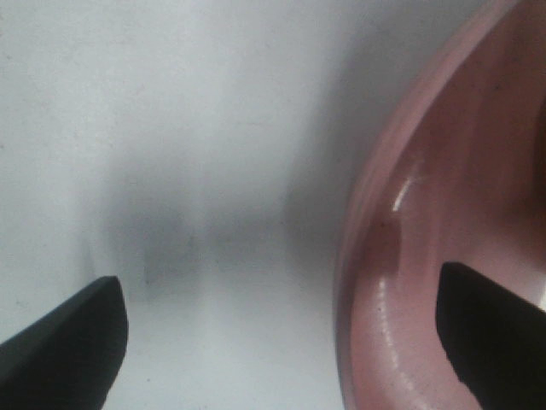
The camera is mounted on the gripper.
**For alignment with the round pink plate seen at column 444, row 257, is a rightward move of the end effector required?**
yes

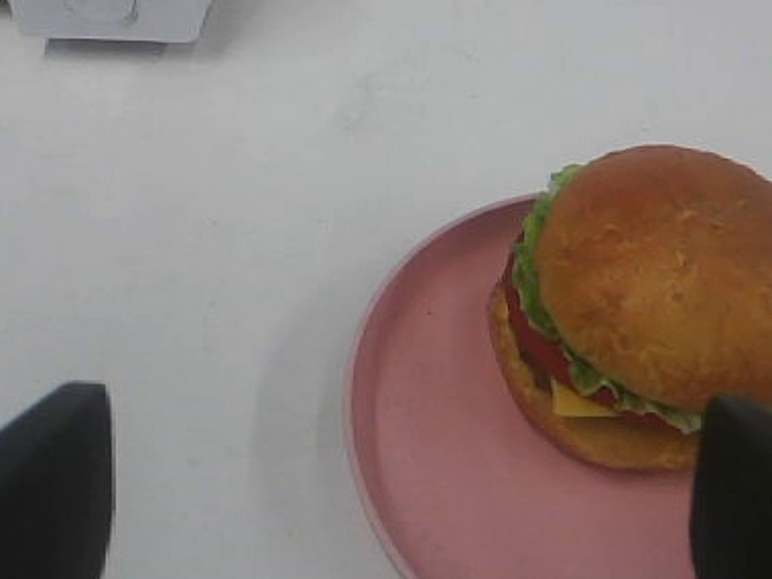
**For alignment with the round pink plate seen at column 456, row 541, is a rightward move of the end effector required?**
yes

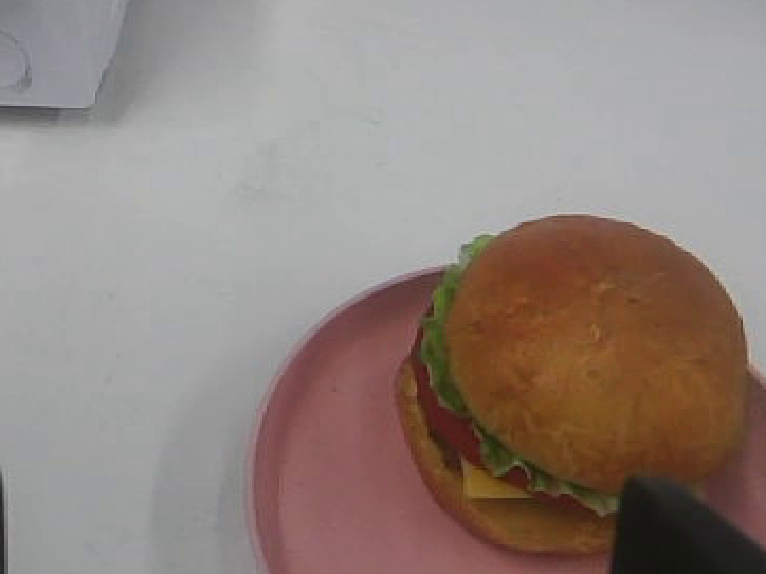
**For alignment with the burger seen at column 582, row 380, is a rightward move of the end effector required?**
yes

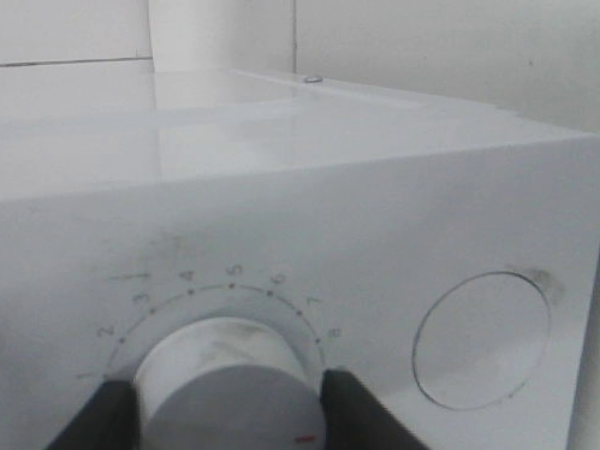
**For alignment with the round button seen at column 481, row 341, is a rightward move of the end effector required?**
yes

